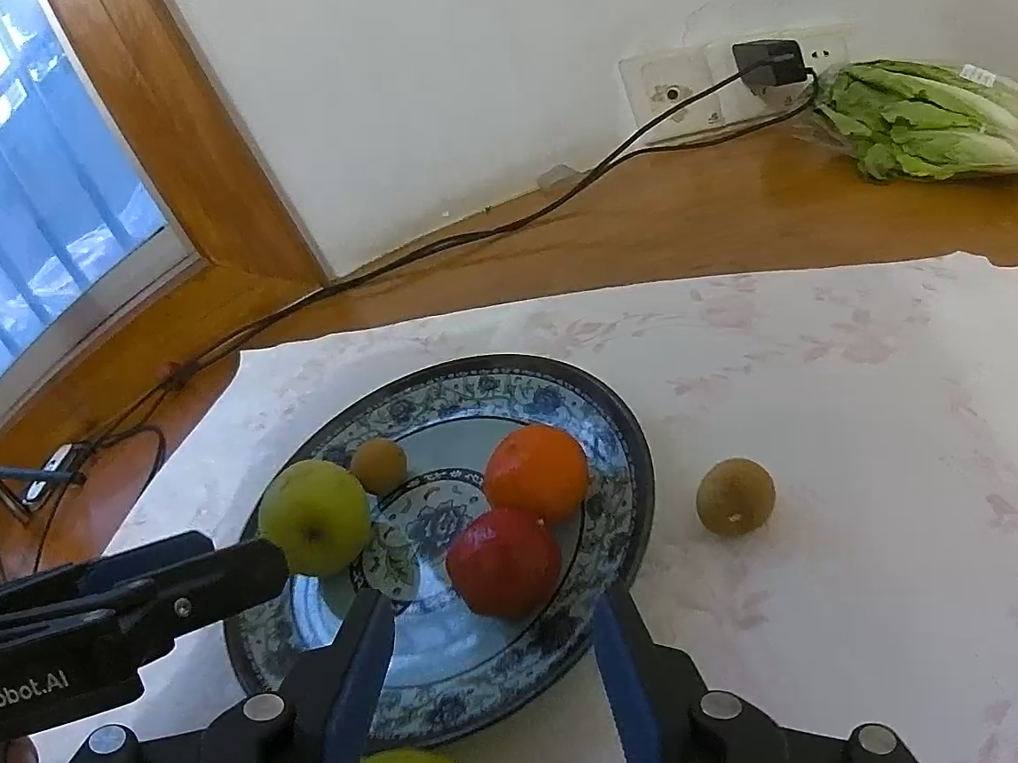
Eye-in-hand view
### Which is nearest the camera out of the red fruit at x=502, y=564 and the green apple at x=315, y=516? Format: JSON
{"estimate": "red fruit"}

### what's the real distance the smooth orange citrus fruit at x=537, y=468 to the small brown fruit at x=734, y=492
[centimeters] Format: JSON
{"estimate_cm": 6}

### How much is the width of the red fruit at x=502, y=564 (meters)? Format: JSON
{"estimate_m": 0.03}

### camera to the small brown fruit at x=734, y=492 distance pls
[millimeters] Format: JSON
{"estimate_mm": 151}

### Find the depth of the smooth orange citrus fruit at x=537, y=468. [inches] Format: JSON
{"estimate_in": 7}

